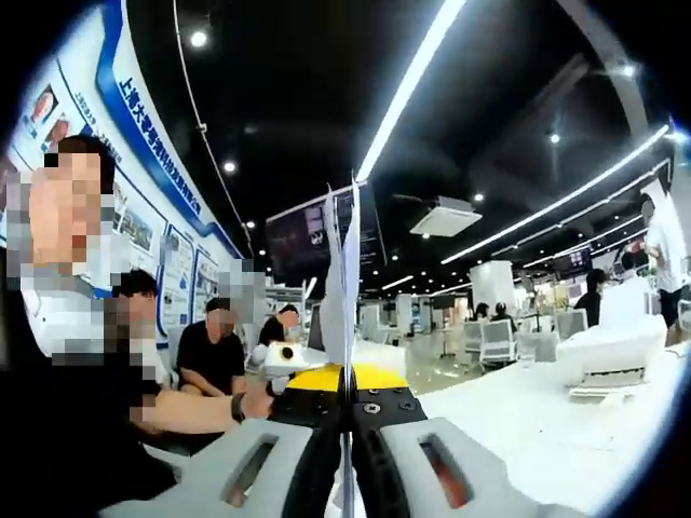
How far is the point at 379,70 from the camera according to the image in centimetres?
145.1

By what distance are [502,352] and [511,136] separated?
2648mm

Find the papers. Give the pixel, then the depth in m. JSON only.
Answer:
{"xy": [343, 281], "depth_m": 0.108}

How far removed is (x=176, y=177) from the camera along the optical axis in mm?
1667

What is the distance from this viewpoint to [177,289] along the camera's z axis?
1.865 metres

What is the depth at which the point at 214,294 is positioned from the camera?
298.4cm

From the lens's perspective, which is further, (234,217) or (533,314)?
(234,217)

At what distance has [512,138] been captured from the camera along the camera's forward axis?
6.110 feet

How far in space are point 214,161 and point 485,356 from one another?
427.1cm

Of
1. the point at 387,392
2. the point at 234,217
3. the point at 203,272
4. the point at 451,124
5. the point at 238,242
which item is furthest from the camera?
the point at 238,242

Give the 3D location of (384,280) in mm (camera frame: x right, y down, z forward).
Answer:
(900, 415, 5212)

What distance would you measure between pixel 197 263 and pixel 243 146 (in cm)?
153.4

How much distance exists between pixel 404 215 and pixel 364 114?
208.1 cm

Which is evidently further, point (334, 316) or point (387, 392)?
point (334, 316)

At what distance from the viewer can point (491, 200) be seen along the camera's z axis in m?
3.103

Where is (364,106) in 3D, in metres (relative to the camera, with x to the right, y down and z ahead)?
(0.179, -1.522, 1.840)

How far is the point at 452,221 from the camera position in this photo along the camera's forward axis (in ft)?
10.719

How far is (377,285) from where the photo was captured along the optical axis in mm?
5216
